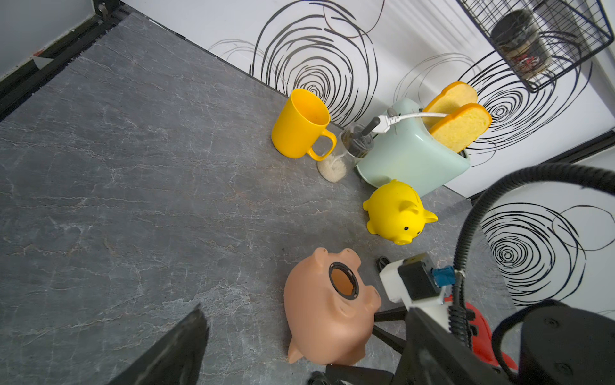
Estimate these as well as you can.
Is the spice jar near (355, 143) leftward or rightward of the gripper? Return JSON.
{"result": "right"}

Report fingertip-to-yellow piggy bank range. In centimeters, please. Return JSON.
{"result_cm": 35.0}

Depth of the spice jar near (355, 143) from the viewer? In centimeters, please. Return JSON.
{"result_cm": 38.4}

